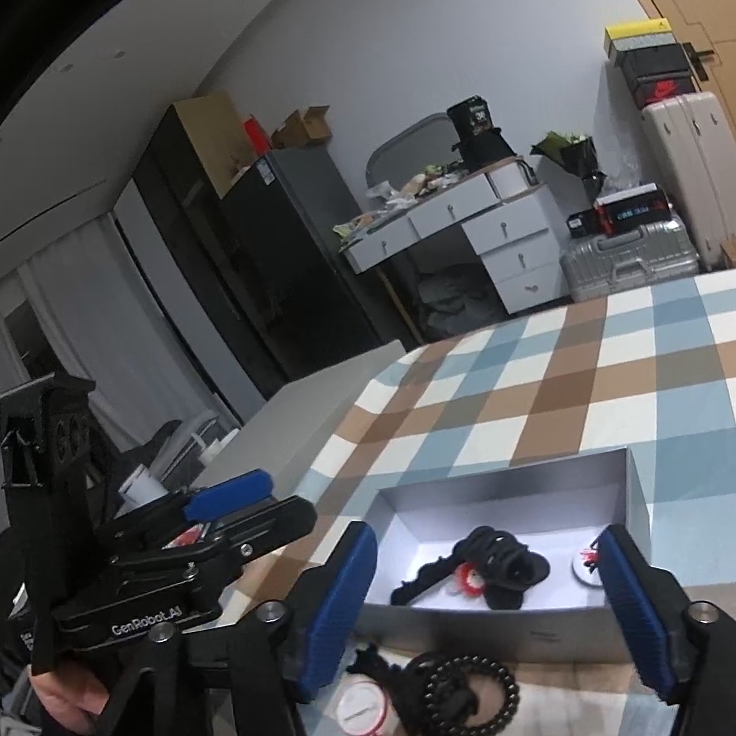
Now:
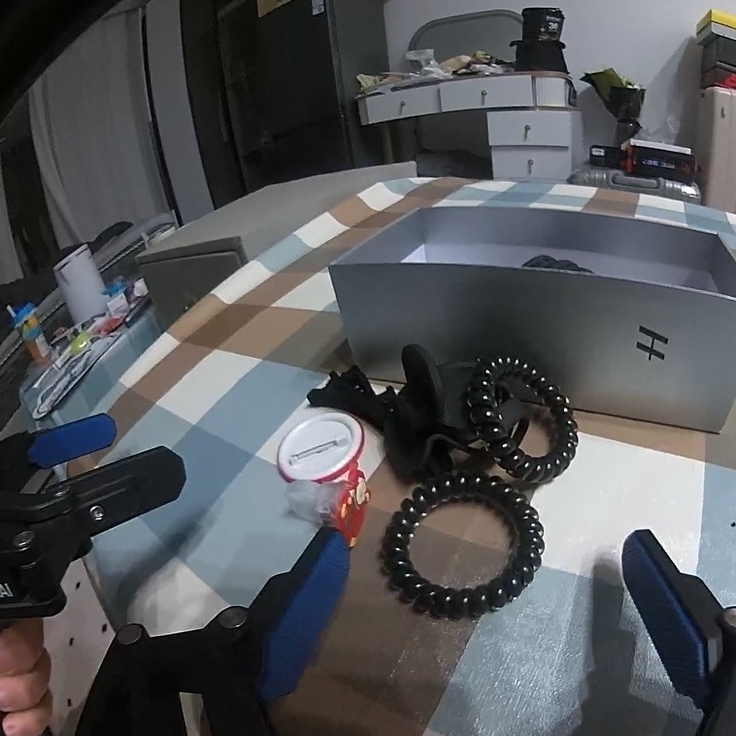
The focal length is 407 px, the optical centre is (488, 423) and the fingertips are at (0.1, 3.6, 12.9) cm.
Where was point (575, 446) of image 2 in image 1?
[517, 704]
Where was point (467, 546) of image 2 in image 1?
out of view
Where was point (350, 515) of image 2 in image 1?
out of view
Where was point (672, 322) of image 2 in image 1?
[554, 626]
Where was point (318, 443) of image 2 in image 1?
[359, 708]
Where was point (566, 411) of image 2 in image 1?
[508, 678]
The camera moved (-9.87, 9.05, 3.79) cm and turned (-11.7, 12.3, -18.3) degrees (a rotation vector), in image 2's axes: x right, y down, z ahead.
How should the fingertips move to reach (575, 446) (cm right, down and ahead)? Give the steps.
Match in image 1: (517, 704)
Lens distortion: noticeable, but triangulation still works here
Without the rotation = (517, 704) rotated by (11.7, -12.3, 18.3) degrees = (361, 584)
Parallax in x = 361 - 575 = -214 px
Pixels from centre = 361 - 488 = -127 px
Depth = (focal length * move right - pixels from centre * move ahead) / parallax = (407 * (-9.87) - (-127) * 3.79) / (-214) = (-4017.09 - (-481.33)) / (-214) = -3535.76 / (-214) = 16.5 cm
Right of the camera = (x - centre x) * depth / focal length = (575 - 488) * 16.5 / 407 = 3.5 cm
Down from the camera = (y - centre y) * depth / focal length = (446 - 423) * 16.5 / 407 = 0.9 cm
Offset = (right, down, depth) - fingertips = (3.5, 0.9, 16.5) - (0.1, 3.6, 12.9) = (3.4, -2.7, 3.6) cm
Is that point where the fingertips would close? no
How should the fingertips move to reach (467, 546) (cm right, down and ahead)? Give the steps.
Match in image 1: out of view, so can't triangulate
Estimated depth: about 13.4 cm
Right of the camera: about -0.7 cm
Down from the camera: about 4.2 cm
Offset = (right, down, depth) - fingertips = (-0.7, 4.2, 13.4) - (0.1, 3.6, 12.9) = (-0.8, 0.6, 0.5) cm
Is that point where the fingertips would close? yes
